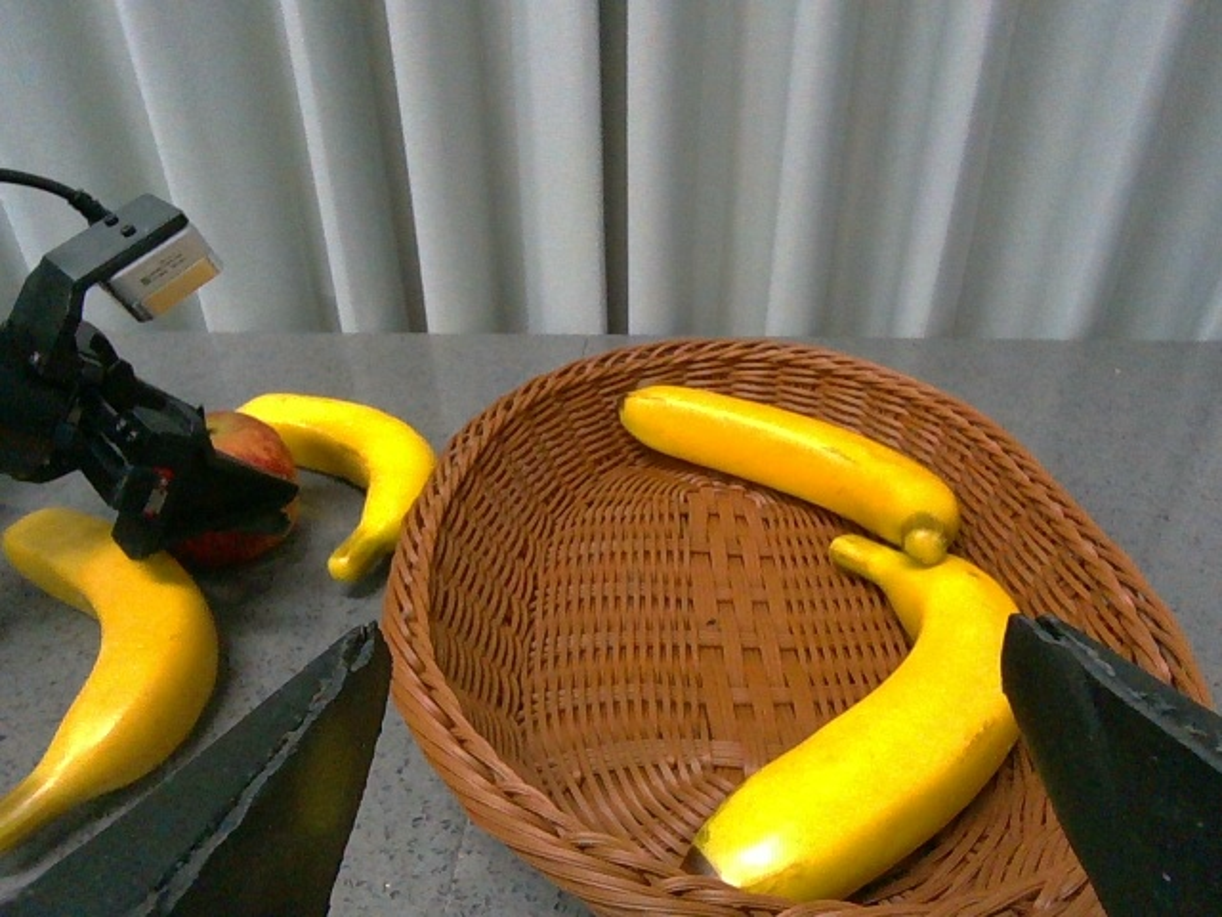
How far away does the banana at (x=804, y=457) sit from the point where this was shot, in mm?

368

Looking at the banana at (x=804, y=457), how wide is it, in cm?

3.9

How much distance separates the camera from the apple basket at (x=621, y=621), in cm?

31.9

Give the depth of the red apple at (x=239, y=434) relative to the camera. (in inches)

14.2

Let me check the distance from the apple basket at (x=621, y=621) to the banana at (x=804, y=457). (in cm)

12.3

